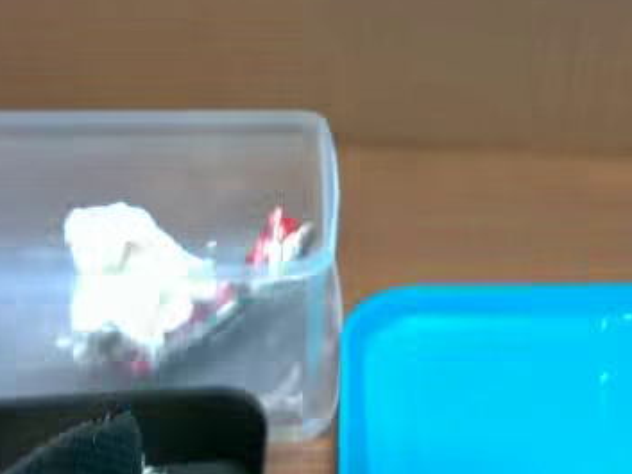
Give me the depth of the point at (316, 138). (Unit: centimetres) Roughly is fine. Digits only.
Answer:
38
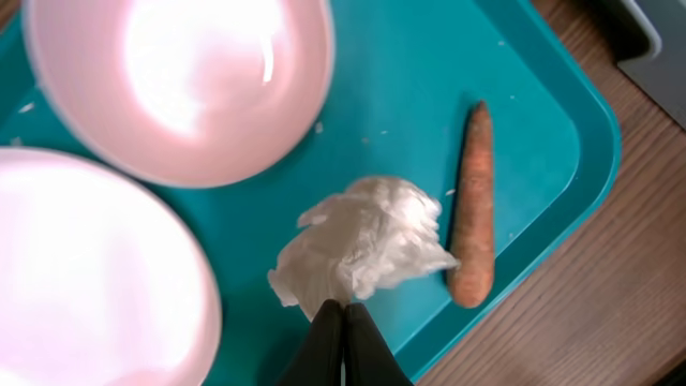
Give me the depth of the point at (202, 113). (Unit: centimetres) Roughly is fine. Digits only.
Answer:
19
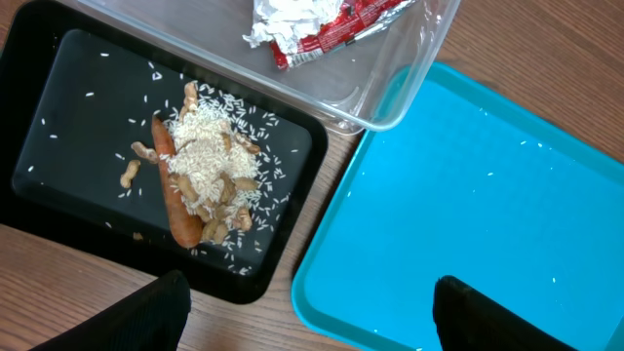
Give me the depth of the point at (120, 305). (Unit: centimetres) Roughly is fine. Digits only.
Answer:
7
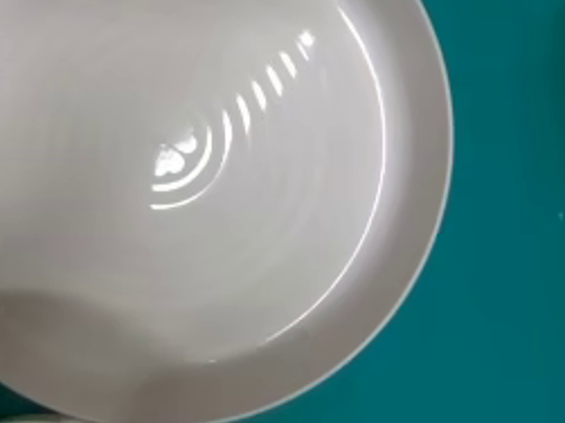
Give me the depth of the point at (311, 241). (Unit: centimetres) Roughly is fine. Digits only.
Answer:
26
